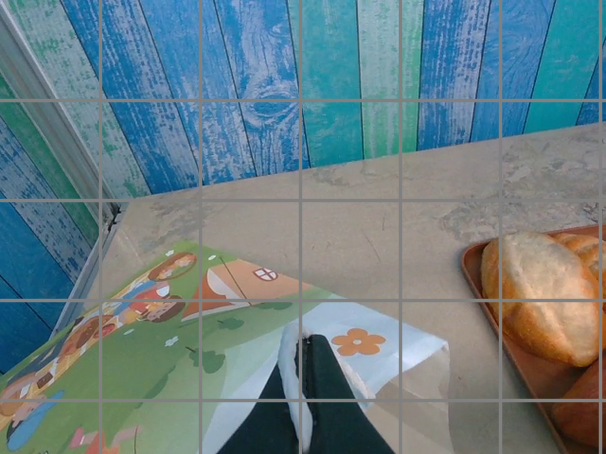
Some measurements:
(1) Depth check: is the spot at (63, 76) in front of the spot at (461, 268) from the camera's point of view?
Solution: no
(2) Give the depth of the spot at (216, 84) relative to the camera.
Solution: roughly 21.7 inches
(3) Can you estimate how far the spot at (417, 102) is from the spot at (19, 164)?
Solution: roughly 22.8 inches
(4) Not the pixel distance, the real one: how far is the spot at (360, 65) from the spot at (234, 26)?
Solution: roughly 7.5 inches
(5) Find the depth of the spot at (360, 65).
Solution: roughly 21.8 inches
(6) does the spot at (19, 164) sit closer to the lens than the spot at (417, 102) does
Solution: yes
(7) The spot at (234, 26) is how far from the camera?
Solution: roughly 19.9 inches
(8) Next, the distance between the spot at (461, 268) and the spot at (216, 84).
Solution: roughly 16.8 inches
